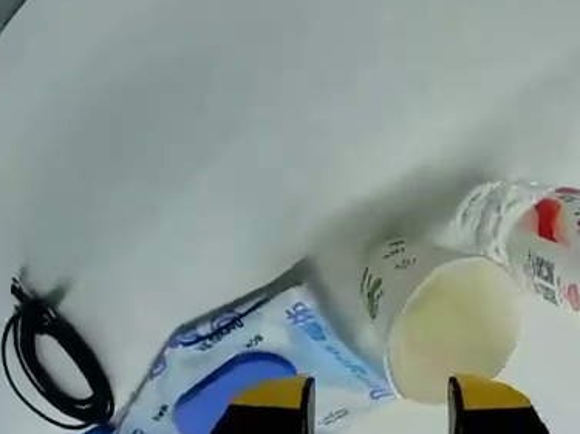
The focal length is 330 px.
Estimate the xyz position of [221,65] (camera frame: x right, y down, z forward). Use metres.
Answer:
(-0.042, -0.083, 0.166)

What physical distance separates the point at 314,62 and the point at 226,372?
0.191 meters

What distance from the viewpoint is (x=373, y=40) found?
0.164 m

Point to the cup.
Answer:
(443,312)

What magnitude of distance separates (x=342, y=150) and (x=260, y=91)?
5.6 centimetres

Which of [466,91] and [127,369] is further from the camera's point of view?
[127,369]

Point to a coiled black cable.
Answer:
[48, 359]

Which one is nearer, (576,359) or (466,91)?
(466,91)

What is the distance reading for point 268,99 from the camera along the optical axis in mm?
170

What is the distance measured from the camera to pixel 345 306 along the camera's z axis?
0.634 ft

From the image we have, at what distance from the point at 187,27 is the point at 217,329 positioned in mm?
177

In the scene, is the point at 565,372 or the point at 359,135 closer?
the point at 359,135

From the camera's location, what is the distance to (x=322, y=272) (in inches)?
7.43

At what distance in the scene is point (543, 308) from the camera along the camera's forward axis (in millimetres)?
201

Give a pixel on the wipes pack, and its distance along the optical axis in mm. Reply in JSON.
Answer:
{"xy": [242, 374], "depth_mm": 187}

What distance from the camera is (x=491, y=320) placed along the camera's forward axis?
0.113m

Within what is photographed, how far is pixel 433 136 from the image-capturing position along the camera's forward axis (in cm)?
17.6

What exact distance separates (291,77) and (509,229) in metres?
0.138

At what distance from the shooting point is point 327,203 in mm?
181

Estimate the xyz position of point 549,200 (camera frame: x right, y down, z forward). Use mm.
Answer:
(113, -9, 110)
